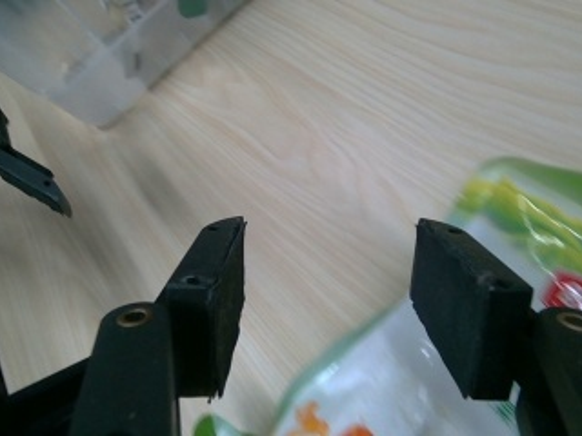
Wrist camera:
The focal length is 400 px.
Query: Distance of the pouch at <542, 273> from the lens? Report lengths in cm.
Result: 14.8 cm
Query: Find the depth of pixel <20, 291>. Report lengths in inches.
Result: 11.3 in
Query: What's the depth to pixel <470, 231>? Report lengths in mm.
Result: 161 mm
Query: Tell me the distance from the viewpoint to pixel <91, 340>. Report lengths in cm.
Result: 24.6 cm
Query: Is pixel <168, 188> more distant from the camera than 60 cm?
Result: no
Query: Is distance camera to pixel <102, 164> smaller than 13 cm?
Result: no
